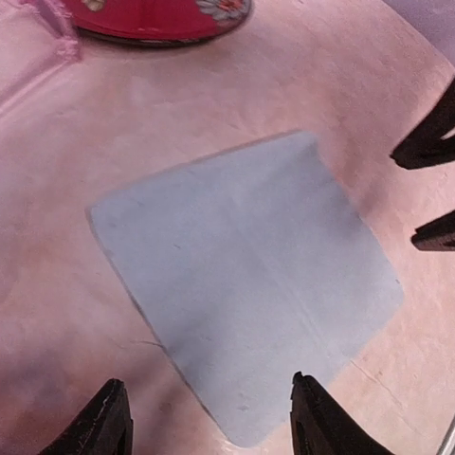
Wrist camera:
Query: Give the depth of the blue cloth at (244, 284) relative to the camera.
Result: Roughly 156 mm from the viewpoint.
Query: Which direction and how far sideways to align the fingertips with the blue cloth at (244, 284)?
Result: About 17 mm right.
